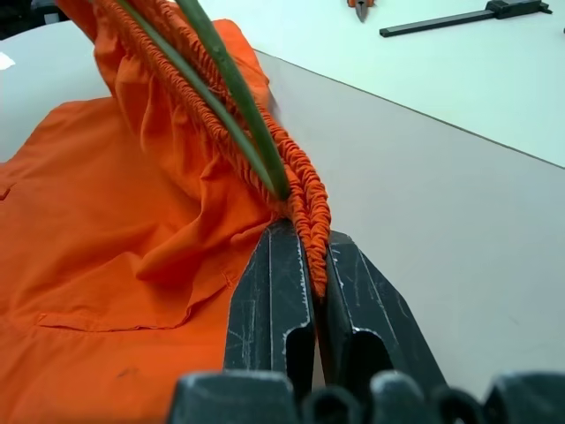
Say the depth of the gathered waistband at pixel (x=299, y=181). Measure in centimetres. Number only.
Answer:
9.0
Estimate depth: the spot at pixel (x=380, y=283). Measure in centimetres. Number only.
Answer:
6.6
How far is it from the gathered waistband at pixel (x=299, y=181) over to the spot at pixel (x=265, y=183) in centimetres? Number only.
Answer:
0.9
From where this photo was taken, how far away is the spot at pixel (x=265, y=183) in centimetres? Number only.
Answer:
9.1
